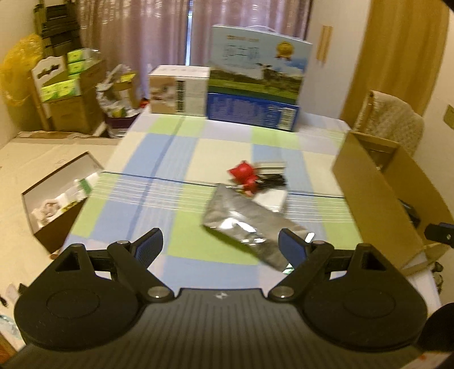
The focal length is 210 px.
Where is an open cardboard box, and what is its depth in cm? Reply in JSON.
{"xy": [380, 193], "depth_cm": 30.9}
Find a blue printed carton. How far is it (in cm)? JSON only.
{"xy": [255, 94], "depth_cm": 56.0}
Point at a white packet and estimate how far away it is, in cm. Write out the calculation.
Location: (271, 199)
Edge pixels: (254, 196), (285, 201)
Size in the image = √((285 - 254)² + (201 - 196)²) = 31 px
Actual size ≈ 5.9 cm
Distance from the camera = focal length × actual size / size in the image = 210 × 5.9 / 31 = 40.0 cm
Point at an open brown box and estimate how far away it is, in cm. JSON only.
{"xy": [57, 199], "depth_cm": 63.6}
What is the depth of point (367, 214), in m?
0.35
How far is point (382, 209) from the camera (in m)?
0.30
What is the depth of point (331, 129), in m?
0.69
